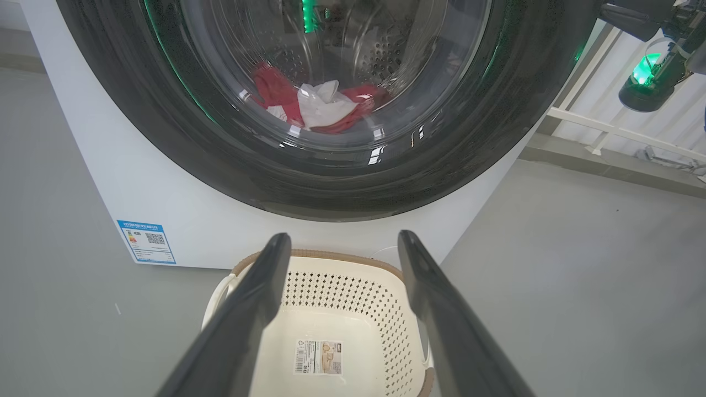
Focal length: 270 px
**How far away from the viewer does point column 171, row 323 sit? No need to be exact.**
45 cm

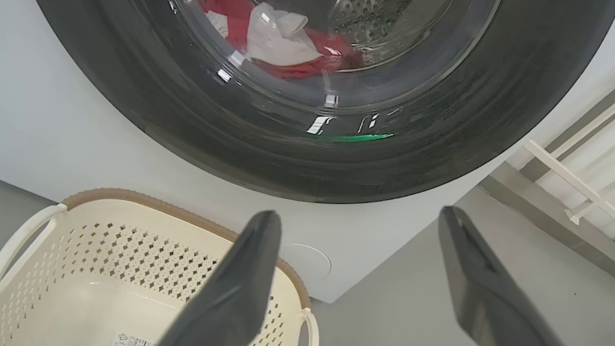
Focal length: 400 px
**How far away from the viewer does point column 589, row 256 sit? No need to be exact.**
158 cm

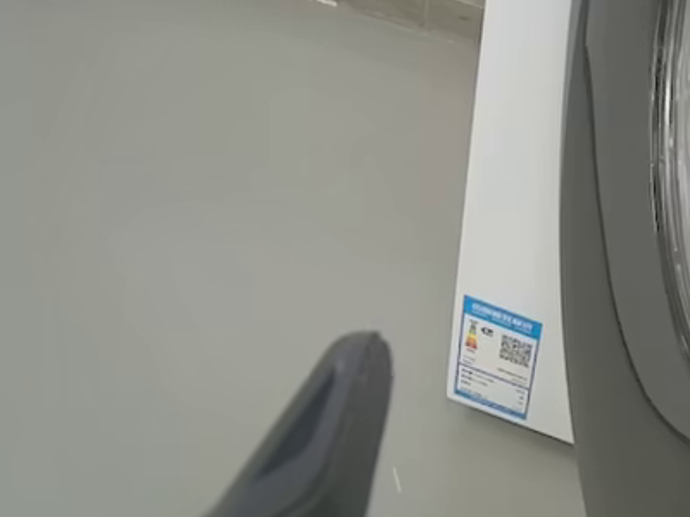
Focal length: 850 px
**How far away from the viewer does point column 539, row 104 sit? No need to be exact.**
53 cm

